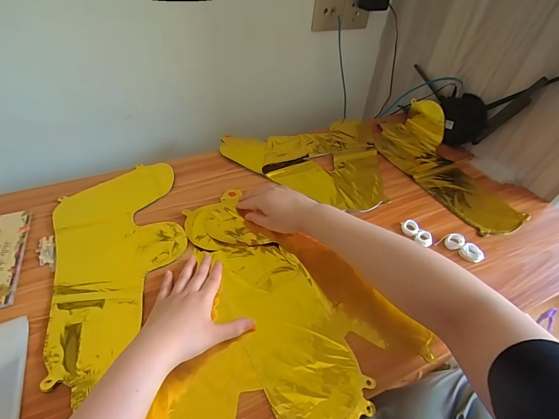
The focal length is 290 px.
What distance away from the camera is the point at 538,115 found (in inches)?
22.32

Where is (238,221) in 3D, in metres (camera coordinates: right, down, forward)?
(-0.075, 0.023, 0.524)

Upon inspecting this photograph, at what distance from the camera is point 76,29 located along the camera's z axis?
92.7 centimetres

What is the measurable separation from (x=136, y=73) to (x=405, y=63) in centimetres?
90.9

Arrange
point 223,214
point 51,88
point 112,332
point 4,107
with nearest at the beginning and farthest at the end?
point 112,332 < point 223,214 < point 4,107 < point 51,88

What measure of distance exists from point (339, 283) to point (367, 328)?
0.073 metres

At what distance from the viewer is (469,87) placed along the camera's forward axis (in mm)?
670

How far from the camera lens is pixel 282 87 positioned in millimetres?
947

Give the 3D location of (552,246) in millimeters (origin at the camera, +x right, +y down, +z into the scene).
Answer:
(454, 63, 491)

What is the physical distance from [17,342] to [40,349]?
27 mm

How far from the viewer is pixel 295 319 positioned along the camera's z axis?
401mm

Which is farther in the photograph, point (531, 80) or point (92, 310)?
point (531, 80)

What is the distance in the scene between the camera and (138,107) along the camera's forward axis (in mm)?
1109

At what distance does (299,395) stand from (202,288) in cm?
18.0

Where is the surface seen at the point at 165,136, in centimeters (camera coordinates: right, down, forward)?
(-45.4, -28.7, 115.6)

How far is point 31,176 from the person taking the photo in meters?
0.921

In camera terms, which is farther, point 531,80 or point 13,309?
point 531,80

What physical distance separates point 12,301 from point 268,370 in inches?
14.31

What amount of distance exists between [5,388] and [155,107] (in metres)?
1.038

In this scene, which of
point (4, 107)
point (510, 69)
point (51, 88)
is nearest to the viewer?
point (510, 69)

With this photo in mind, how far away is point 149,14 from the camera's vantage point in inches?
39.28

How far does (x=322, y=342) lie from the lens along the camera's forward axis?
0.379 metres

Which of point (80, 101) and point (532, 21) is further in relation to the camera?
point (80, 101)
